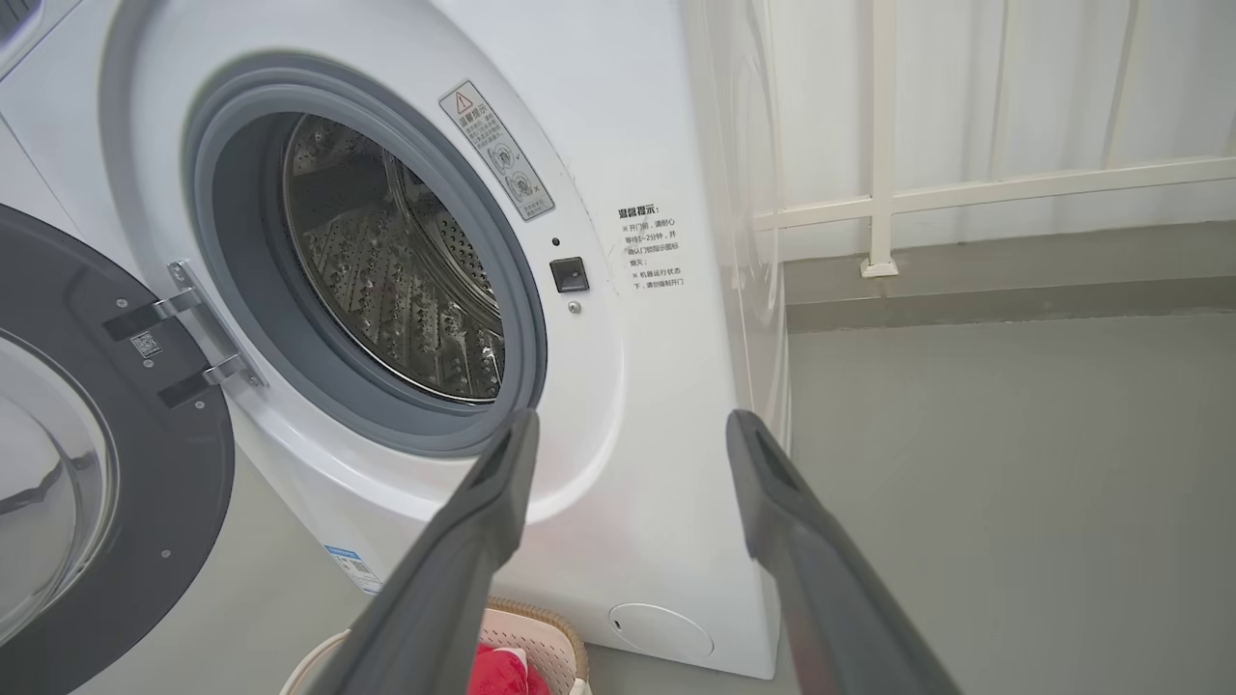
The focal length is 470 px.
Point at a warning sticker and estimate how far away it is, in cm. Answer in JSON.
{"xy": [465, 104], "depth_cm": 25.8}
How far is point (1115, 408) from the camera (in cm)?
63.6
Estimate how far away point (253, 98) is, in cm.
29.4
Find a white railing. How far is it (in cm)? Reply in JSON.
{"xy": [885, 204], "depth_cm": 88.8}
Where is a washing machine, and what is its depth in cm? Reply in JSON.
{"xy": [379, 210], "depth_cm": 65.9}
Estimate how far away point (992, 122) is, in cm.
79.4
